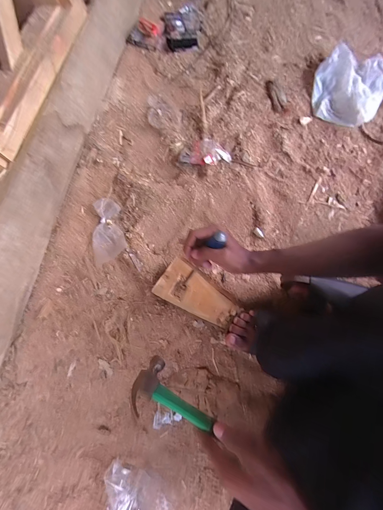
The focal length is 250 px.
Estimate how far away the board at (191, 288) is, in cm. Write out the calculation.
Edge pixels: (163, 272), (229, 322)
True span ≈ 19.4 cm
Span in pixels = √((229 - 163)² + (322 - 272)²) = 83 px
Distance from the camera = focal length × true span / span in pixels = 250 × 19.4 / 83 = 58.4 cm
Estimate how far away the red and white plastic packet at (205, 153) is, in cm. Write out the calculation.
Edge pixels: (178, 157), (231, 156)
True span ≈ 14.5 cm
Span in pixels = √((231 - 178)² + (157 - 156)²) = 53 px
Distance from the camera = focal length × true span / span in pixels = 250 × 14.5 / 53 = 68.4 cm
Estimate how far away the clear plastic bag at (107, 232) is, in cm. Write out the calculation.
Edge pixels: (100, 198), (111, 261)
True span ≈ 16.9 cm
Span in pixels = √((111 - 100)² + (261 - 198)²) = 64 px
Distance from the camera = focal length × true span / span in pixels = 250 × 16.9 / 64 = 66.0 cm
